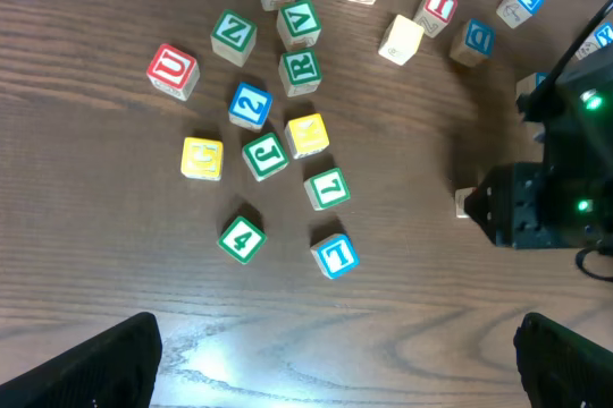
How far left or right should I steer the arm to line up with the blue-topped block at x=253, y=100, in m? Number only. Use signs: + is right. -0.070
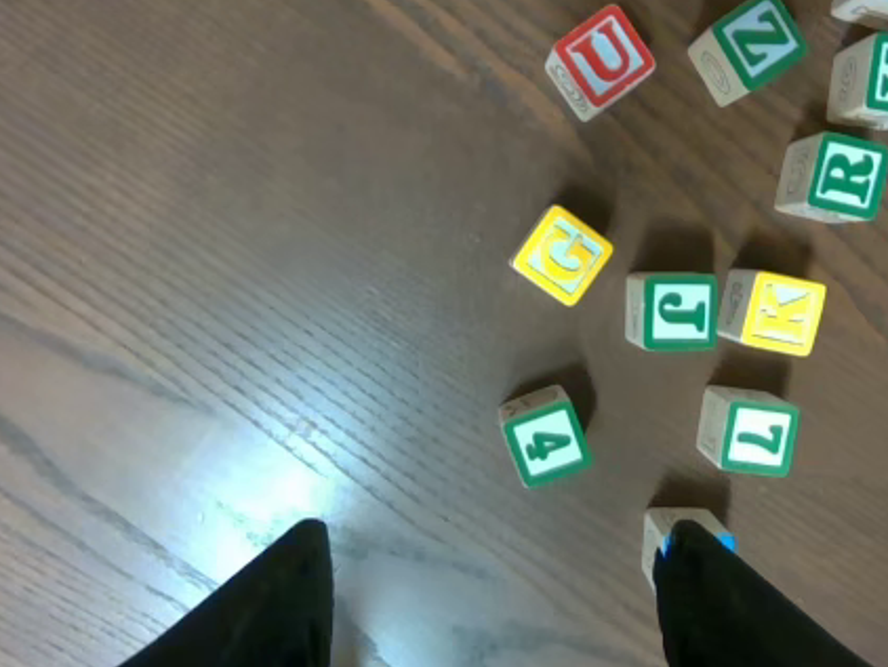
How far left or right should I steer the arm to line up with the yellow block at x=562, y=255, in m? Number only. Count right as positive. 0.028
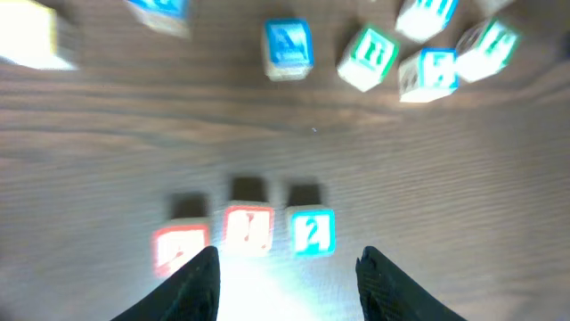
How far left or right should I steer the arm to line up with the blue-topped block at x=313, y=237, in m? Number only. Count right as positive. 0.019
